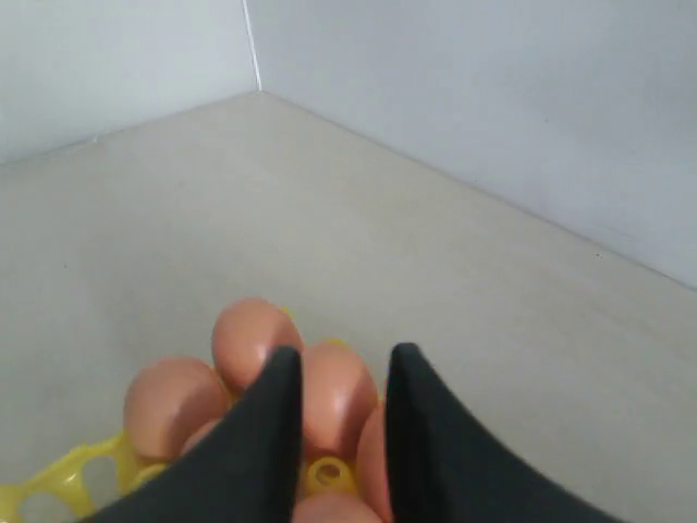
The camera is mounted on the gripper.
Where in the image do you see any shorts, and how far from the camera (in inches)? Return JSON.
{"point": null, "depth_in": null}
Estimate depth: the brown eggs at column 328, row 398. In inches, please. Return JSON.
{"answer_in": 8.6}
